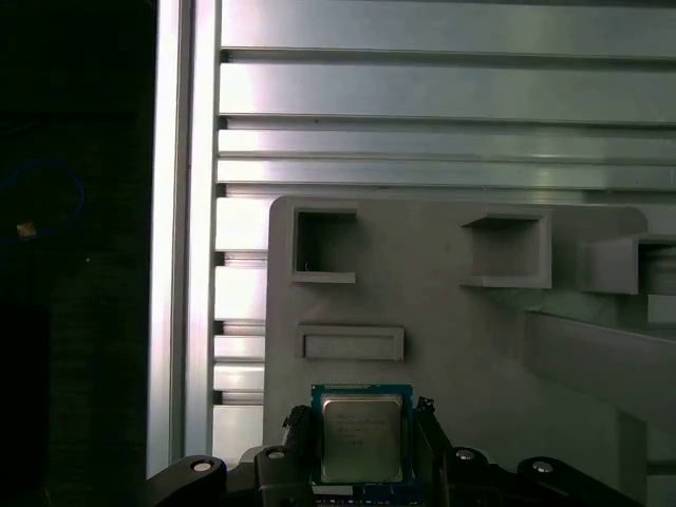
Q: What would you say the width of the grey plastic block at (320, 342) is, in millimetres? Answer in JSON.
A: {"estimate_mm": 17}
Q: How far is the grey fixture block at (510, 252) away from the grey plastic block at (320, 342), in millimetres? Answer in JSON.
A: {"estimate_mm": 115}
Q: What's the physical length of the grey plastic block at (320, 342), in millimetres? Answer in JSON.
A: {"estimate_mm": 57}
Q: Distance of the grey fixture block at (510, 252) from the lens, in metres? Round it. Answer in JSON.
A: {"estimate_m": 0.23}
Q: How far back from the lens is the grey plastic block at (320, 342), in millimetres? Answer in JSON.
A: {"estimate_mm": 227}
